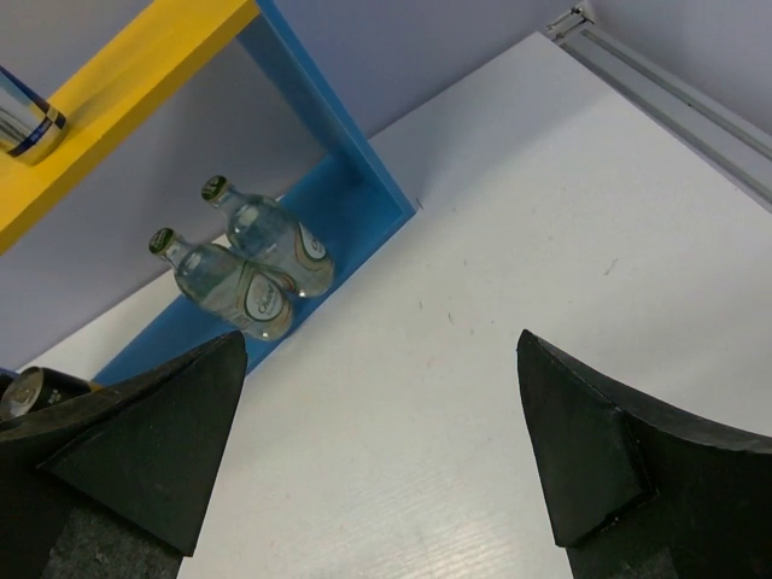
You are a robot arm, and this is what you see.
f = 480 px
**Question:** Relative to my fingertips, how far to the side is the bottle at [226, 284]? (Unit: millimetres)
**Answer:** 160 mm to the left.

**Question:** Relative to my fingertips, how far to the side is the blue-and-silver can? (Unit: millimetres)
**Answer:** 273 mm to the left.

